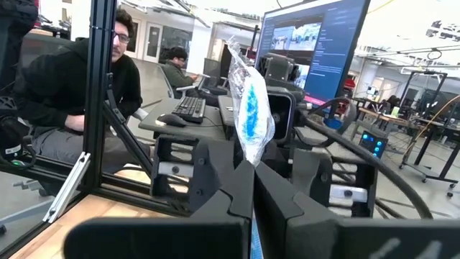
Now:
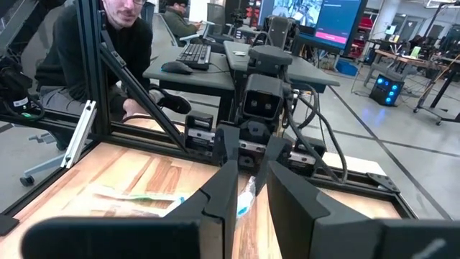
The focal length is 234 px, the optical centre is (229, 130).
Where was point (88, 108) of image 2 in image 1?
[82, 159]
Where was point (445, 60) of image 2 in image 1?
[423, 121]
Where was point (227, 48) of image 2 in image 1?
[221, 103]
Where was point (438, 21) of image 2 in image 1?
[412, 86]
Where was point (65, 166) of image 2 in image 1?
[48, 220]
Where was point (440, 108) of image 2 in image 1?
[423, 165]
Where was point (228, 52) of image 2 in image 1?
[222, 106]
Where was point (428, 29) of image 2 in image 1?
[404, 92]
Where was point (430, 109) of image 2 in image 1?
[415, 166]
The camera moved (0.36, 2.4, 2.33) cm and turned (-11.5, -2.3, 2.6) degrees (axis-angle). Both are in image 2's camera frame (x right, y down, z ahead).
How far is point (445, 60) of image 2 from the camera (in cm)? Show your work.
Match in image 1: (423, 121)
Lens distortion: small
Corrected for the turn = (423, 121) rotated by (11.5, 2.3, -2.6) degrees = (445, 62)
Parallax in y = 62 - 60 = 2 px, too small to triangulate
Estimated depth ≈ 392.5 cm
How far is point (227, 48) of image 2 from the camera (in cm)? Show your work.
Match in image 1: (221, 103)
Lens distortion: small
Corrected for the turn = (221, 103) rotated by (11.5, 2.3, -2.6) degrees = (228, 54)
Parallax in y = 54 - 48 = 6 px, too small to triangulate
Estimated depth ≈ 115.7 cm
